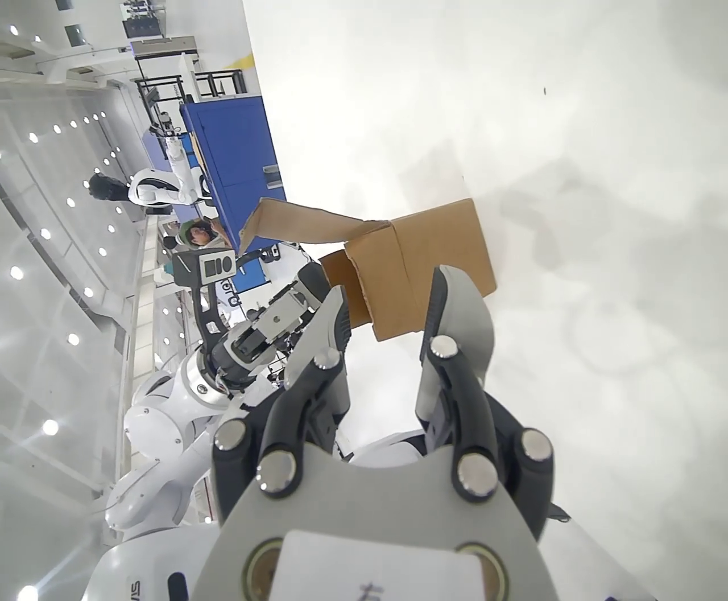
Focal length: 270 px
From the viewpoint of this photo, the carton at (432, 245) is 19.6 cm away.
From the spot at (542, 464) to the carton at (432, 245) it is 15.3 cm.
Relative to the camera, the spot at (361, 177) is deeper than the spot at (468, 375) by 26.3 cm.
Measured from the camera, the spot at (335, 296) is 11.6 cm away.
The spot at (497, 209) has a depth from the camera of 20.0 cm.
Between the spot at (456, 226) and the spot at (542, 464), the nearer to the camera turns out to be the spot at (542, 464).
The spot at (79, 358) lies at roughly 358.6 cm from the camera.
